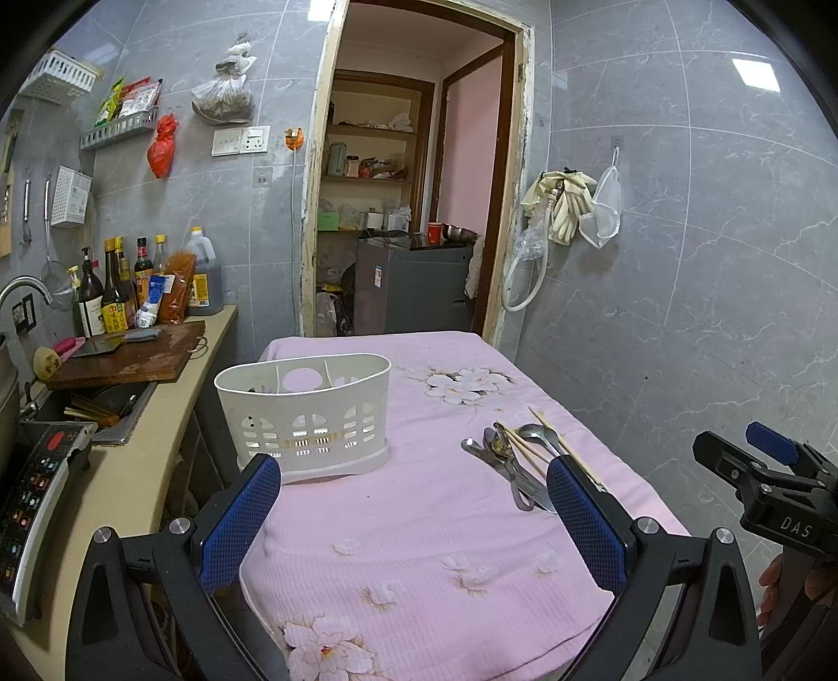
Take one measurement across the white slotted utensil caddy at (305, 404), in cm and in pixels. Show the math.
True size ≈ 13.8 cm
Edges: (300, 357), (315, 478)
Size in pixels = √((315 − 300)² + (478 − 357)²) = 122 px
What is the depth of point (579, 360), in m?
0.998
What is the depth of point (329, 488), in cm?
33.9
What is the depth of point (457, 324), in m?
1.653
